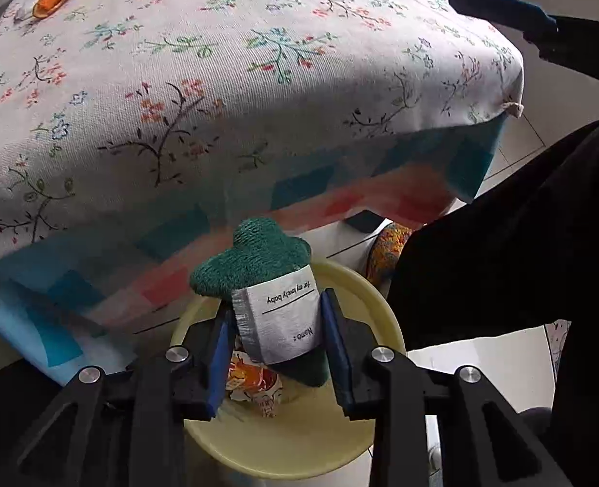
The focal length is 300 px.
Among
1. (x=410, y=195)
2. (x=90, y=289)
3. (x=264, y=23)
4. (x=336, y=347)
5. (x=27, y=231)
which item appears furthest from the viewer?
(x=410, y=195)

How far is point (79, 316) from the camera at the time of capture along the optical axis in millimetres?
220

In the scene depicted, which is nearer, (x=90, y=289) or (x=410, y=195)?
(x=90, y=289)

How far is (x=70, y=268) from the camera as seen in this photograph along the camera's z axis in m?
0.162

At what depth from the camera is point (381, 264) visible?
48.7cm

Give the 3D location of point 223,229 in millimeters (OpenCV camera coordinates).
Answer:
(-66, -12, 255)

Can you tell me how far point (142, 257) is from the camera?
211mm

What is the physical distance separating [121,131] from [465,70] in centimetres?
21.6

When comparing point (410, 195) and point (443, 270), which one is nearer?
point (443, 270)

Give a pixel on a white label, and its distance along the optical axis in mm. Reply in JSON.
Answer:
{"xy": [281, 319], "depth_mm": 99}

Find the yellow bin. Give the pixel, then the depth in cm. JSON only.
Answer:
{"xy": [280, 455], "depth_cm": 24.1}

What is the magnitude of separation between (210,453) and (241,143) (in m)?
0.243

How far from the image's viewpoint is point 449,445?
0.054m

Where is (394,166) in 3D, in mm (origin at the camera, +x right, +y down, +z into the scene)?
(101, -79, 297)

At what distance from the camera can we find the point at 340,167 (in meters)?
0.239

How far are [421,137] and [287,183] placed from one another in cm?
13.6

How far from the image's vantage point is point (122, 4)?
0.427 feet

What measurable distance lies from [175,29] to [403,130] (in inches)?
6.14

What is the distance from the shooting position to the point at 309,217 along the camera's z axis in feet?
1.105
